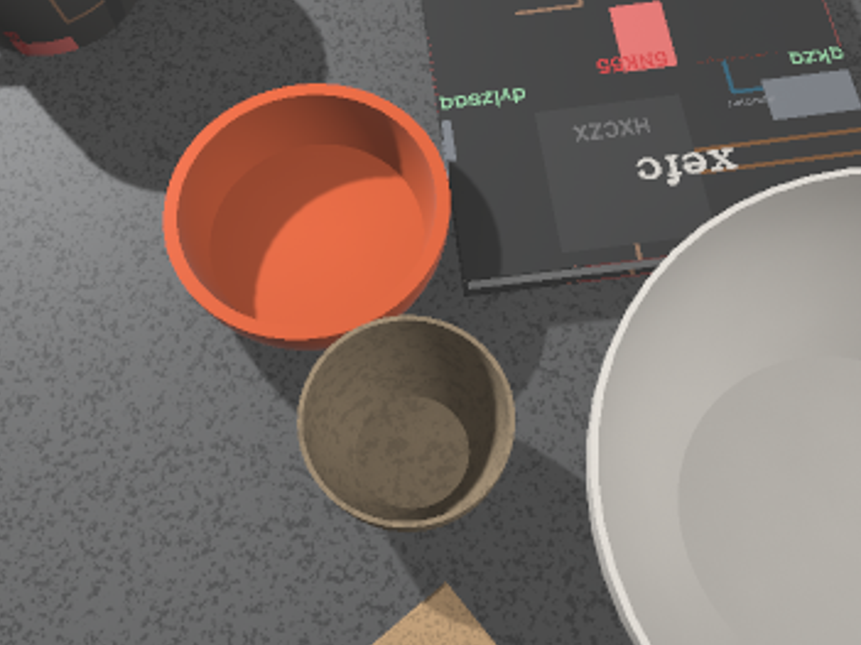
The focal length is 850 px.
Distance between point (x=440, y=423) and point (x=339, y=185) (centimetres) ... 8.6 centimeters
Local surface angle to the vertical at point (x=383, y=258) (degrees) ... 90°
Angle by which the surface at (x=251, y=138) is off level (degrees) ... 78°
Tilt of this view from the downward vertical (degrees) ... 21°
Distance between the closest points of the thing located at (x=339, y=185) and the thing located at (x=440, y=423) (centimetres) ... 0.7 centimeters
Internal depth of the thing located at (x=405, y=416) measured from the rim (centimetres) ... 3.8 centimeters
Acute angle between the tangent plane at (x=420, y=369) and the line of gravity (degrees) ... 20°
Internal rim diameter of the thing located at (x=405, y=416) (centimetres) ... 5.2 centimeters
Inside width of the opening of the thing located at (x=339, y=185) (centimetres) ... 7.8 centimeters
